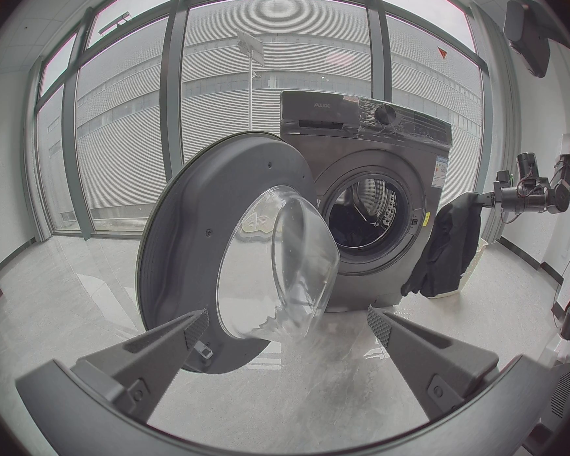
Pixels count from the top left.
Operator: Distance of point (174, 147) from camera < 75 centimetres?
Robot: no
Operator: How far is point (386, 131) from point (268, 353)? Roughly is fine.
Robot: 84 centimetres
Operator: I'd like to know how much farther point (359, 311) is than point (311, 378) from where the camera is. Roughly is fine.
Robot: 26 centimetres
Operator: For this image, is point (268, 353) less than 30 centimetres away from the camera?
Robot: no
Operator: Which is further off, point (182, 121) or point (386, 131)?
Robot: point (182, 121)
Operator: Please report the distance between the lens and point (243, 150). Roughly is fine.
Robot: 18 centimetres
Operator: Please estimate how far point (311, 378) lies from point (359, 311). Roughly is fine.
Robot: 38 centimetres
